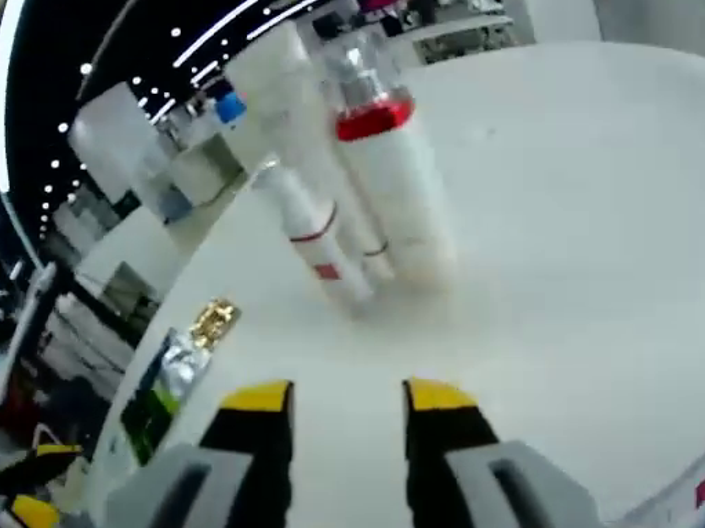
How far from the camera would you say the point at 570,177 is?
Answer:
It's roughly 20.5 cm from the lens.
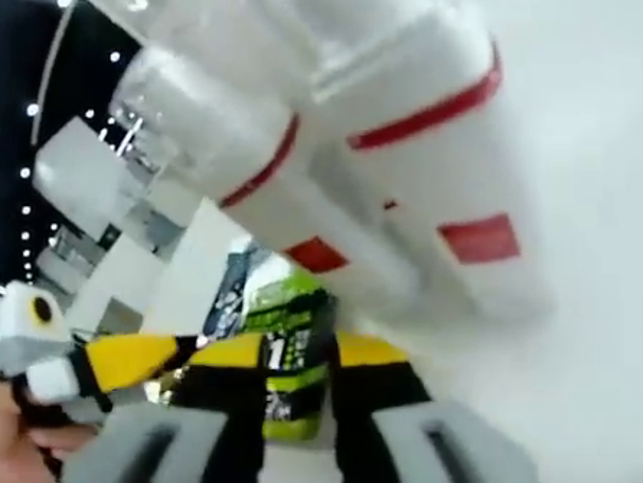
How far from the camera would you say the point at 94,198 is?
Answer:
It's roughly 323.1 cm from the lens.
